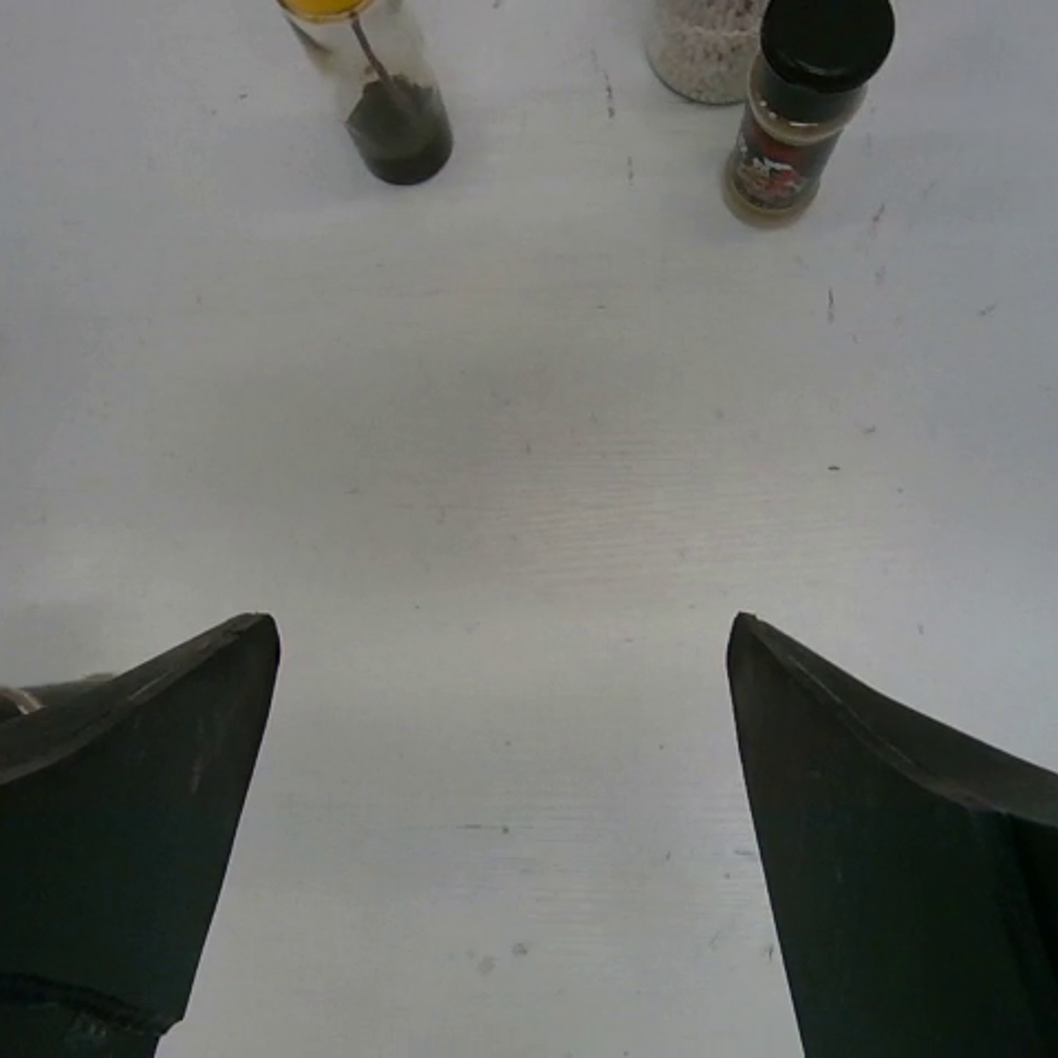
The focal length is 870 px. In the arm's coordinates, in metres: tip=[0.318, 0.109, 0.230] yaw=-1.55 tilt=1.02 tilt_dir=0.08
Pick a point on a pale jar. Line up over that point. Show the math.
Pale jar: at (702, 45)
Going straight down, the gripper lands at: (574, 648)
Gap right in the picture ~ 0.054 m
Gap up in the picture ~ 0.239 m
Picture right, in the arm's axes = (cos(yaw), sin(yaw)) = (cos(-1.55), sin(-1.55)) = (0.021, -1.000)
Picture up, in the arm's axes = (-sin(yaw), cos(yaw)) = (1.000, 0.021)
Move = gap right * picture right + gap up * picture up = 0.054 * (0.021, -1.000) + 0.239 * (1.000, 0.021) = (0.240, -0.049) m
Goal = tip + move = (0.318, 0.109) + (0.240, -0.049) = (0.558, 0.060) m
Length of the move = sqrt(0.240**2 + (-0.049)**2) = 0.245 m
Lined up to begin with (within 0.02 m)? 0.245 >= 0.02, so no
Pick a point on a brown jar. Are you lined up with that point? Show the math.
Brown jar: at (801, 100)
Going straight down, the gripper lands at: (574, 648)
Gap right in the picture ~ 0.081 m
Gap up in the picture ~ 0.176 m
Picture right, in the arm's axes = (cos(yaw), sin(yaw)) = (cos(-1.55), sin(-1.55)) = (0.021, -1.000)
Picture up, in the arm's axes = (-sin(yaw), cos(yaw)) = (1.000, 0.021)
Move = gap right * picture right + gap up * picture up = 0.081 * (0.021, -1.000) + 0.176 * (1.000, 0.021) = (0.178, -0.077) m
Goal = tip + move = (0.318, 0.109) + (0.178, -0.077) = (0.496, 0.032) m
Length of the move = sqrt(0.178**2 + (-0.077)**2) = 0.194 m
Lined up (within 0.02 m)? 0.194 >= 0.02, so no
